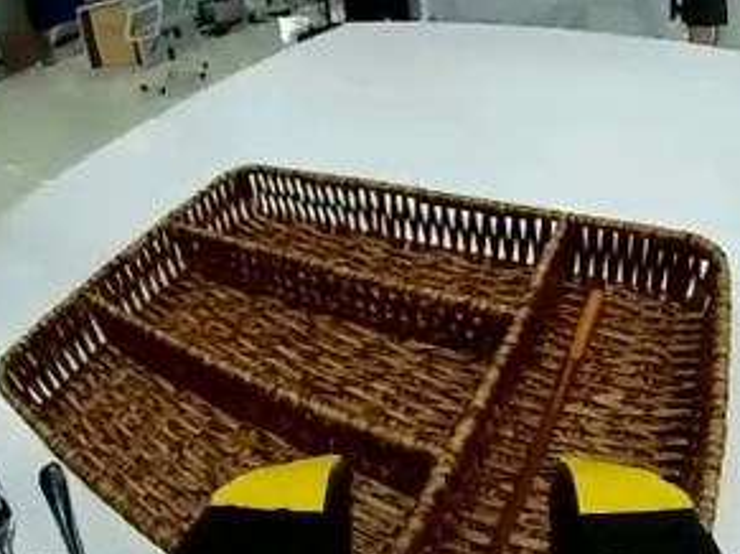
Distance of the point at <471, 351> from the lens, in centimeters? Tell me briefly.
About 27.7 cm.
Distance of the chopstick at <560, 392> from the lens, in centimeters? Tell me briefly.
About 24.9 cm.
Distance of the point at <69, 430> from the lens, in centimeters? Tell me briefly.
About 27.9 cm.
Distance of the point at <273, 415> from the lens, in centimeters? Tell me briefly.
About 24.7 cm.
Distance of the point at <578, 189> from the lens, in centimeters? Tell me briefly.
About 40.7 cm.
